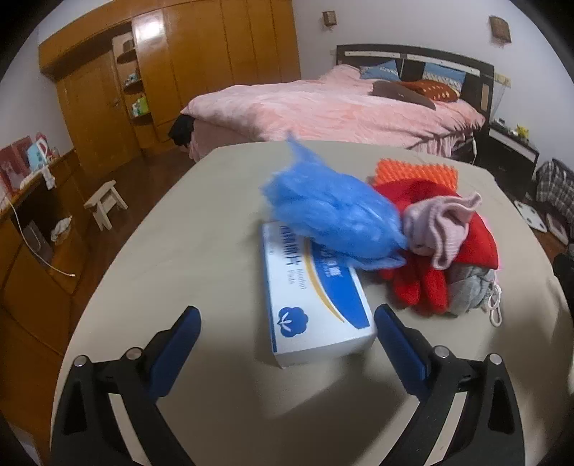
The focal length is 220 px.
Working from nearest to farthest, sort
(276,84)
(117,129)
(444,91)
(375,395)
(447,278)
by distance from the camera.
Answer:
(375,395) → (447,278) → (444,91) → (276,84) → (117,129)

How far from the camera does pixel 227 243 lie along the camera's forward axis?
0.209m

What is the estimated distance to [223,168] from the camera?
0.340m

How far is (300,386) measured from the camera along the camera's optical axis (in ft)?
0.366

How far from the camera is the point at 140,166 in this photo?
2149 mm

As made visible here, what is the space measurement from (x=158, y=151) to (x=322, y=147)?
2.893m

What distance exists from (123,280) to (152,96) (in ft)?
9.404

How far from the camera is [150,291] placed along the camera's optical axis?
0.174 meters

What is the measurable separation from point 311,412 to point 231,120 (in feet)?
2.550

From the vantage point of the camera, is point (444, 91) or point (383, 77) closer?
point (444, 91)

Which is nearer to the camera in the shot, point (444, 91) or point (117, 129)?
point (444, 91)

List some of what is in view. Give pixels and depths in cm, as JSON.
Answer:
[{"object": "red garment", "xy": [430, 283], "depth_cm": 12.4}, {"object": "crumpled blue bag", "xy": [333, 211], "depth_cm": 11.9}, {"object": "pale pink knit", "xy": [441, 229], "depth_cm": 10.7}]

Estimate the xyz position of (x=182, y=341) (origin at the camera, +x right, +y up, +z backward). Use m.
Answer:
(-0.047, -0.044, -0.084)

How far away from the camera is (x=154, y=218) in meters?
0.263

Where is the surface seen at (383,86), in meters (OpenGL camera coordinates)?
(0.481, 0.788, -0.814)

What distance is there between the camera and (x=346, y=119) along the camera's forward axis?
1.738ft

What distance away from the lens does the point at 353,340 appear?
0.104 m

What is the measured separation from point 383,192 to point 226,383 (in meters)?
0.186
